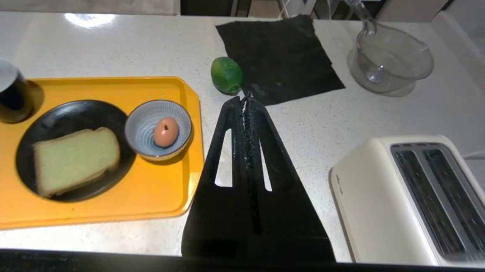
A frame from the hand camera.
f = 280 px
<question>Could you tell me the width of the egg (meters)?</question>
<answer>0.041 metres</answer>
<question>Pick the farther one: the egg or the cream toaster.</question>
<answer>the egg</answer>
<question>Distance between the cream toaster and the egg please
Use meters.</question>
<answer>0.369 metres</answer>
